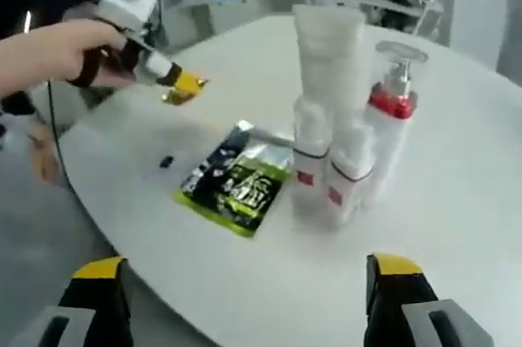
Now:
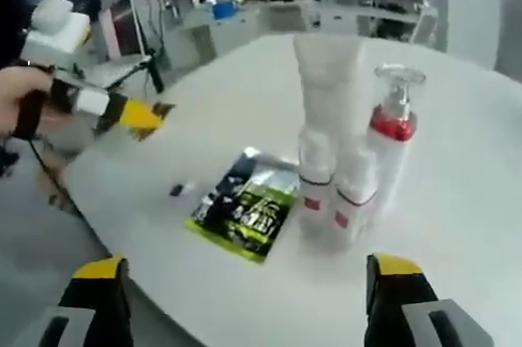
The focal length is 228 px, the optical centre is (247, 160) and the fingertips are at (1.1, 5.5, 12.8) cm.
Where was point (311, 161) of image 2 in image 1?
[306, 134]
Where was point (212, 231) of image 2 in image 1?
[201, 204]
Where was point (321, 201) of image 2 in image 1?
[314, 176]
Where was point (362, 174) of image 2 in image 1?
[359, 149]
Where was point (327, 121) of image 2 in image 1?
[324, 94]
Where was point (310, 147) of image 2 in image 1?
[305, 119]
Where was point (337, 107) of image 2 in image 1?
[334, 81]
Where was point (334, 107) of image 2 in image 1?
[332, 81]
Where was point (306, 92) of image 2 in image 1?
[303, 64]
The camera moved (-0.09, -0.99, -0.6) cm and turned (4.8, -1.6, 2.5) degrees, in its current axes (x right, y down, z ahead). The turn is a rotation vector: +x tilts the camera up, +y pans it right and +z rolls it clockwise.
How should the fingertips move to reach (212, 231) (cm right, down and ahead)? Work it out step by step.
Match in image 1: (201, 204)
Lens distortion: small
Corrected for the turn = (201, 204) rotated by (-4.8, 1.6, -2.5) degrees = (209, 226)
Parallax in y = 226 − 231 = -5 px, too small to triangulate
Depth by eye ≈ 26.3 cm
Right of the camera ≈ -4.2 cm
Down from the camera ≈ 8.6 cm
Offset = (right, down, depth) − fingertips = (-4.2, 8.6, 26.3) − (1.1, 5.5, 12.8) = (-5.3, 3.1, 13.5) cm
Between the fingers? no
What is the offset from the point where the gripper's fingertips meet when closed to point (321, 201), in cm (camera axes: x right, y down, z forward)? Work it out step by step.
Match in image 1: (314, 176)
Lens distortion: small
Corrected for the turn = (314, 176) rotated by (-4.8, 1.6, -2.5) degrees = (323, 192)
Parallax in y = 192 − 201 = -9 px, too small to triangulate
Depth by eye ≈ 19.4 cm
Right of the camera ≈ 6.6 cm
Down from the camera ≈ 3.7 cm
Offset = (right, down, depth) − fingertips = (6.6, 3.7, 19.4) − (1.1, 5.5, 12.8) = (5.5, -1.8, 6.6) cm
Between the fingers? no
